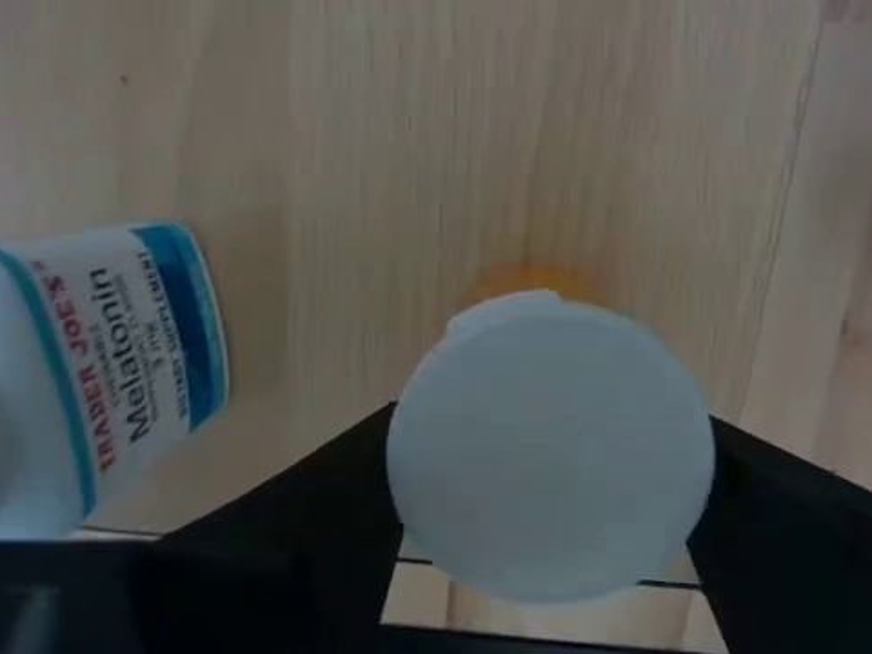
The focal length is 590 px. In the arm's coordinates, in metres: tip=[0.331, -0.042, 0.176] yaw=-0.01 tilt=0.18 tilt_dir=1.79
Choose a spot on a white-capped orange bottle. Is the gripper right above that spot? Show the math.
White-capped orange bottle: pixel (547, 445)
Going straight down, the gripper lands at: (548, 434)
Gap right in the image ≈ -0.001 m
Gap up in the image ≈ 0.009 m
Image right, in the arm's axes = (cos(yaw), sin(yaw)) = (cos(-0.01), sin(-0.01)) = (1.000, -0.010)
Image up, in the arm's axes = (-sin(yaw), cos(yaw)) = (0.010, 1.000)
Move = gap right × image right + gap up × image up = -0.001 × (1.000, -0.010) + 0.009 × (0.010, 1.000) = (-0.001, 0.009) m
New position = tip + move = (0.331, -0.042) + (-0.001, 0.009) = (0.330, -0.033) m
Distance to move = √((-0.001)² + 0.009²) = 0.009 m
Lined up (within 0.02 m)? 0.009 < 0.02, so yes
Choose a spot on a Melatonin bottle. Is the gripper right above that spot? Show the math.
Melatonin bottle: pixel (80, 371)
Going straight down, the gripper lands at: (548, 434)
Gap right in the image ≈ -0.076 m
Gap up in the image ≈ 0.015 m
Image right, in the arm's axes = (cos(yaw), sin(yaw)) = (cos(-0.01), sin(-0.01)) = (1.000, -0.010)
Image up, in the arm's axes = (-sin(yaw), cos(yaw)) = (0.010, 1.000)
Move = gap right × image right + gap up × image up = -0.076 × (1.000, -0.010) + 0.015 × (0.010, 1.000) = (-0.076, 0.016) m
New position = tip + move = (0.331, -0.042) + (-0.076, 0.016) = (0.255, -0.026) m
Distance to move = √((-0.076)² + 0.016²) = 0.078 m
Lined up (within 0.02 m)? 0.078 ≥ 0.02, so no
